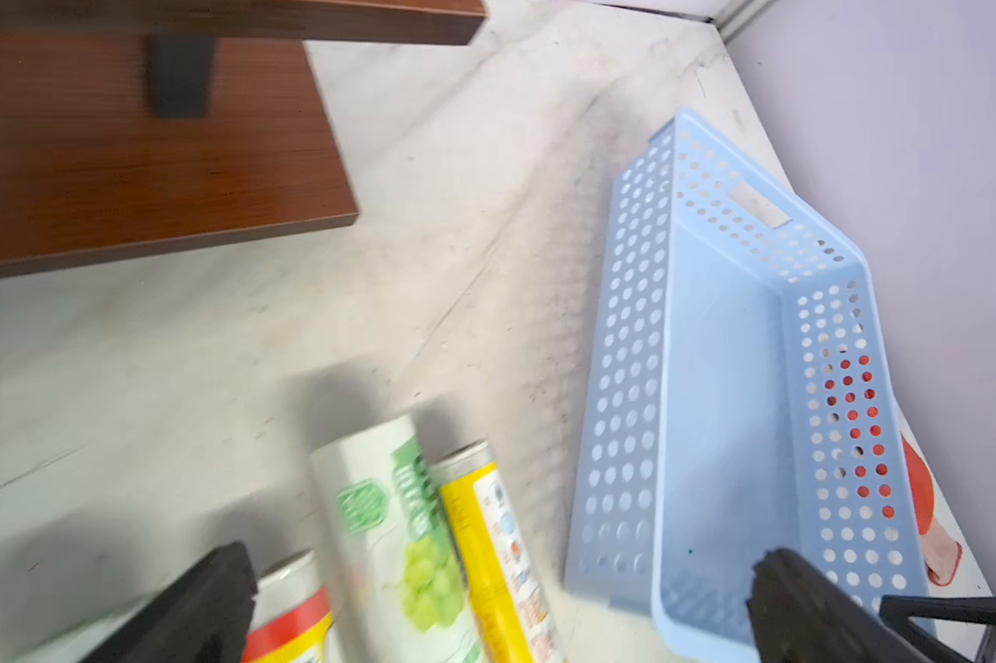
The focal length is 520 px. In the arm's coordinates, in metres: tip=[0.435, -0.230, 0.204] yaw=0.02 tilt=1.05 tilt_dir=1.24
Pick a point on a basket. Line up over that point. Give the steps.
Basket: pixel (740, 456)
Spot straight below the gripper: (320, 578)
Error right in the picture: about 0.320 m
Error up in the picture: about 0.078 m
Picture right, in the arm's axes = (cos(yaw), sin(yaw)) = (cos(0.02), sin(0.02)) = (1.000, 0.020)
Picture up, in the arm's axes = (-sin(yaw), cos(yaw)) = (-0.020, 1.000)
Move = error right * picture right + error up * picture up = 0.320 * (1.000, 0.020) + 0.078 * (-0.020, 1.000) = (0.318, 0.084) m
New position = tip + move = (0.435, -0.230) + (0.318, 0.084) = (0.753, -0.146) m
Distance to move = sqrt(0.318^2 + 0.084^2) = 0.329 m
Lined up before the move (within 0.02 m)? 0.329 >= 0.02, so no
